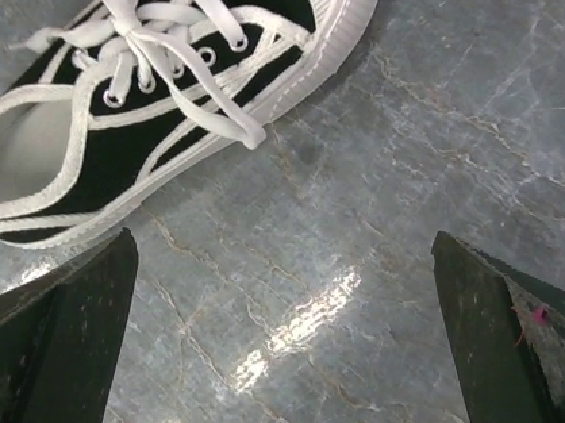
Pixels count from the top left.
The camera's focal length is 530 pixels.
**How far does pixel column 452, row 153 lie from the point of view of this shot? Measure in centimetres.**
Pixel column 452, row 153 lies at roughly 25.7cm from the camera.

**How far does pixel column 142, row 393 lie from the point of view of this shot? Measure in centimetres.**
Pixel column 142, row 393 lies at roughly 32.0cm from the camera.

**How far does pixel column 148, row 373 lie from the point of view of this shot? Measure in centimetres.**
Pixel column 148, row 373 lies at roughly 31.7cm from the camera.

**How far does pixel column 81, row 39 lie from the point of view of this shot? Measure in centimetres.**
Pixel column 81, row 39 lies at roughly 21.0cm from the camera.

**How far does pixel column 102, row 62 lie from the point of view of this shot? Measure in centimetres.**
Pixel column 102, row 62 lies at roughly 21.2cm from the camera.

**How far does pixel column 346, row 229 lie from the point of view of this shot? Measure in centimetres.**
Pixel column 346, row 229 lies at roughly 27.5cm from the camera.

